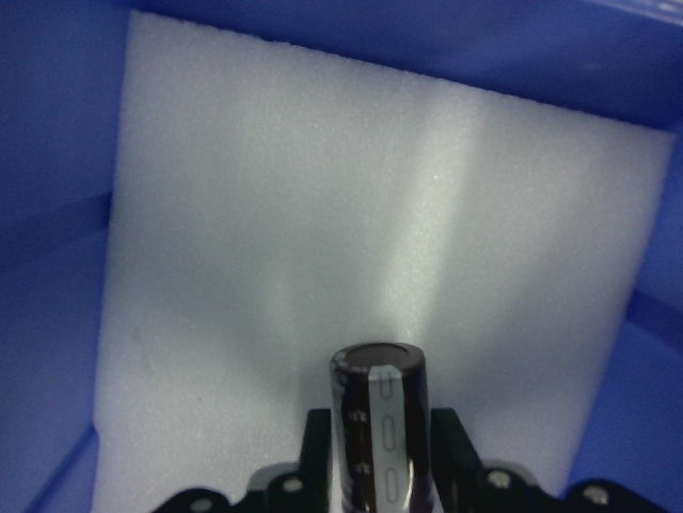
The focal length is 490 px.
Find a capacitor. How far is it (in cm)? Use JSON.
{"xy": [378, 376], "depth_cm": 14.1}
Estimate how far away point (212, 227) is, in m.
0.170
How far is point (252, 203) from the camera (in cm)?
16.9
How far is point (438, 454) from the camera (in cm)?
14.6
